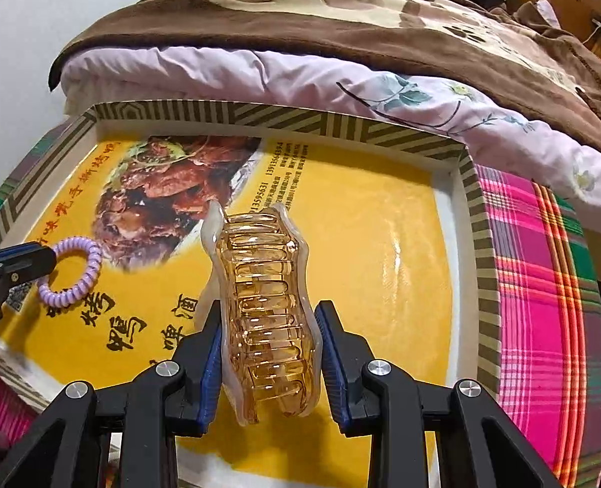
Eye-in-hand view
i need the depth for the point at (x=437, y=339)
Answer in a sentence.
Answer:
In this image, the depth of the point at (x=437, y=339) is roughly 14.8 cm.
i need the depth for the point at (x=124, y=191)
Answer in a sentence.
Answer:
In this image, the depth of the point at (x=124, y=191) is roughly 19.8 cm.
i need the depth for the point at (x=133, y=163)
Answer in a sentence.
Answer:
In this image, the depth of the point at (x=133, y=163) is roughly 21.6 cm.
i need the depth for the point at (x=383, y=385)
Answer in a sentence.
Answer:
In this image, the depth of the point at (x=383, y=385) is roughly 7.0 cm.
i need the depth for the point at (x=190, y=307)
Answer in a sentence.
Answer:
In this image, the depth of the point at (x=190, y=307) is roughly 15.2 cm.
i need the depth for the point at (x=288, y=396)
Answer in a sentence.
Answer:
In this image, the depth of the point at (x=288, y=396) is roughly 9.5 cm.
